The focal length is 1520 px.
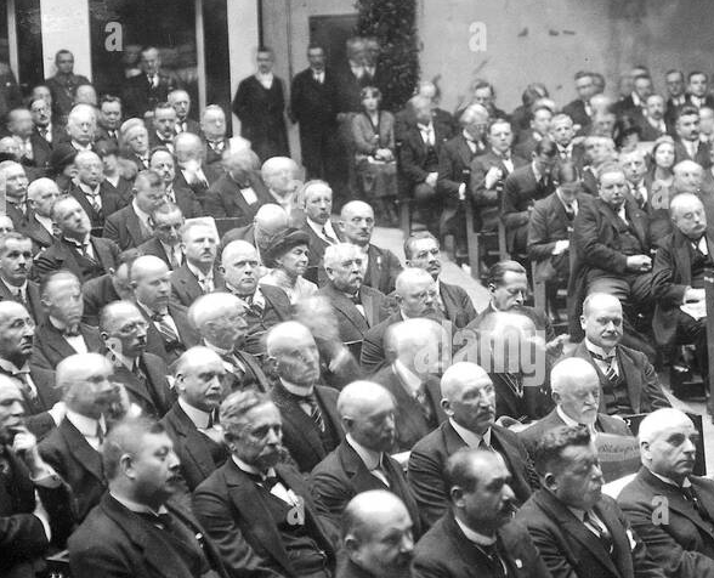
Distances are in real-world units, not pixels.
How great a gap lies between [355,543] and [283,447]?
109cm

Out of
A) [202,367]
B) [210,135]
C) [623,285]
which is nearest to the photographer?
[202,367]

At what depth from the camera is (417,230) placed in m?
8.71

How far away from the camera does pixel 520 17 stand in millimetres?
10657

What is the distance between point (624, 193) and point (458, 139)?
1.65 meters

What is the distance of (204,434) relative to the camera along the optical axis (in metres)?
4.53

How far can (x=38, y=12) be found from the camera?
9.27 m

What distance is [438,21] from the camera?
10.5m

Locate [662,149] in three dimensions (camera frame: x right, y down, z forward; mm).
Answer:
(1681, -766, 8354)

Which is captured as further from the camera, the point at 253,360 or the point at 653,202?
the point at 653,202

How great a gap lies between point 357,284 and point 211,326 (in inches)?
45.9

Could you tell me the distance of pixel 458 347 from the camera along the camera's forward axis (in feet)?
18.4

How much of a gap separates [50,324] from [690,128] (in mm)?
4743

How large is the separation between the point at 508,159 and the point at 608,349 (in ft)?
10.6

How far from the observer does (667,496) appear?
13.7 feet

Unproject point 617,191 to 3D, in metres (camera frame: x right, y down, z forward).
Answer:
(1.30, -0.49, 7.55)

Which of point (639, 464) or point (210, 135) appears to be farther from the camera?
point (210, 135)

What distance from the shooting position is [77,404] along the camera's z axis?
4386 mm

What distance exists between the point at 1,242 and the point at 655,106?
200 inches

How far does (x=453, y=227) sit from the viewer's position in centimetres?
906

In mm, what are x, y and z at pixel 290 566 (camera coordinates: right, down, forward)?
(-178, 742, 4052)

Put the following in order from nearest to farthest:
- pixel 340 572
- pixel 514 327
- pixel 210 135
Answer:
pixel 340 572, pixel 514 327, pixel 210 135

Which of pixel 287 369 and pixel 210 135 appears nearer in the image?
pixel 287 369
